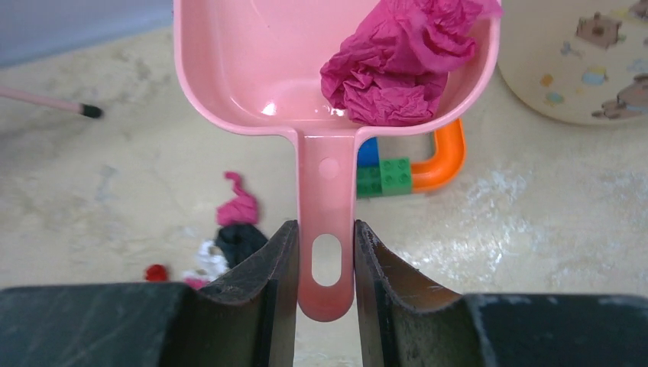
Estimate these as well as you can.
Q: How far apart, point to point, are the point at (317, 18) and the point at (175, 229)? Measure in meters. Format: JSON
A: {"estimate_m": 0.373}
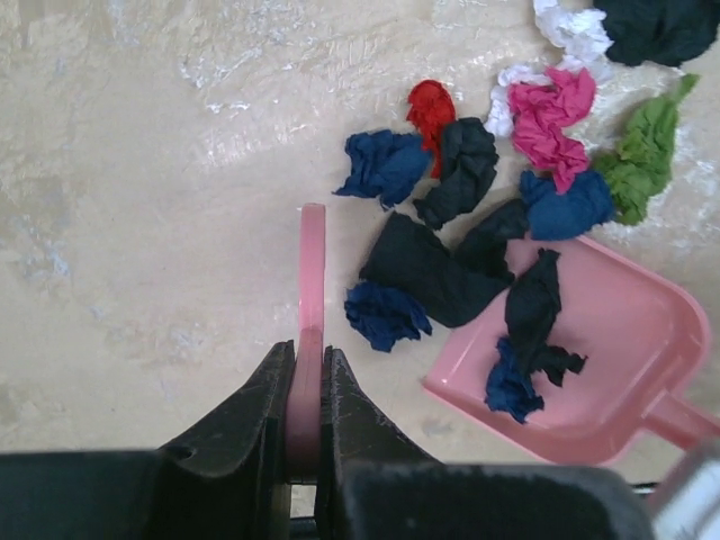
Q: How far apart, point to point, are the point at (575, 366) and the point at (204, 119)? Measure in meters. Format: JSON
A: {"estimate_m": 0.288}
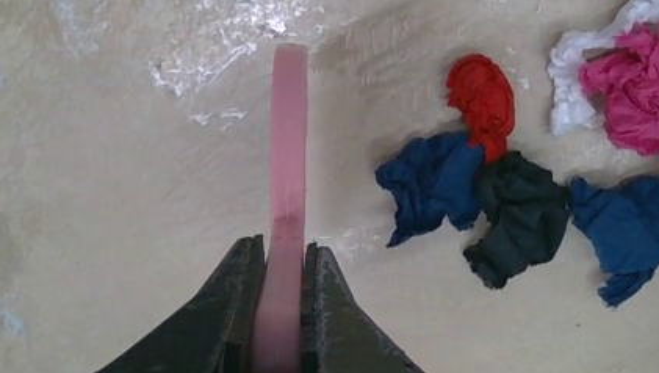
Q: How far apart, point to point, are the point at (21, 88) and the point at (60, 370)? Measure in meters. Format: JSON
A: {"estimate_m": 0.165}
